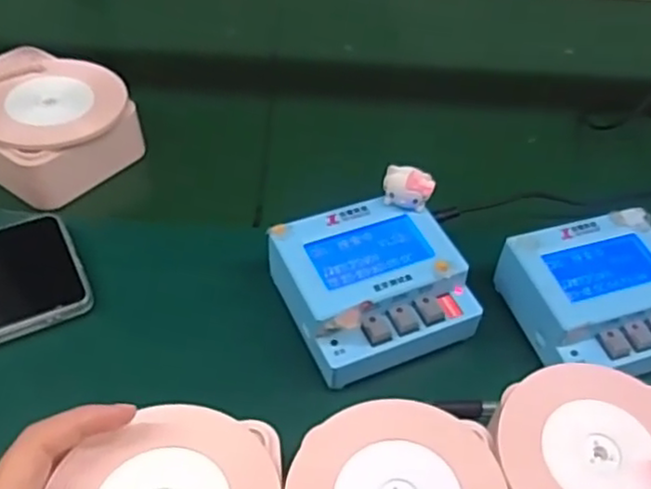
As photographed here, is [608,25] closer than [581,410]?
No

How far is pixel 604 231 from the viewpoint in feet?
1.39

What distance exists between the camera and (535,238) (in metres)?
0.42

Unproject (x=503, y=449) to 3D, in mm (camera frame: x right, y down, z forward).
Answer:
(87, 99, 316)

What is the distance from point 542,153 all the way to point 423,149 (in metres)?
0.10

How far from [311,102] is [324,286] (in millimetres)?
274

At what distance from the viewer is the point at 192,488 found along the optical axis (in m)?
0.30

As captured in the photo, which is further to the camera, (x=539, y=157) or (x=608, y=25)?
(x=608, y=25)

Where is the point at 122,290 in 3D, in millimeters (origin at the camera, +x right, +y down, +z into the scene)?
(-126, 30, 436)

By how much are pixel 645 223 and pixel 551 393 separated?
158 millimetres

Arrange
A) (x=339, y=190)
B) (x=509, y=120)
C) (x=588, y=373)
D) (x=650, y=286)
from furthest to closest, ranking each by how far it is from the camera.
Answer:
(x=509, y=120) → (x=339, y=190) → (x=650, y=286) → (x=588, y=373)

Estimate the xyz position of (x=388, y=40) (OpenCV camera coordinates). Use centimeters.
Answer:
(6.6, -20.5, 69.5)

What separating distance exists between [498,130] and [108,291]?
360mm

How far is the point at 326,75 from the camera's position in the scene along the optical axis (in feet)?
2.12

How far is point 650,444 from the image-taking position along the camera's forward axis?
316mm

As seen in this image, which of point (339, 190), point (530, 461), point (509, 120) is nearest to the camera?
point (530, 461)

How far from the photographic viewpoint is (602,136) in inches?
22.98

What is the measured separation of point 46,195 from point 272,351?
0.650 feet

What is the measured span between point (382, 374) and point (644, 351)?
155 millimetres

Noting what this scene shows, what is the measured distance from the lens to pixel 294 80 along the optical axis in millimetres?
637

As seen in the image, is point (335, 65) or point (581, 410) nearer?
point (581, 410)

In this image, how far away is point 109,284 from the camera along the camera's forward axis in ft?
1.43

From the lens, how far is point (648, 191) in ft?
1.81
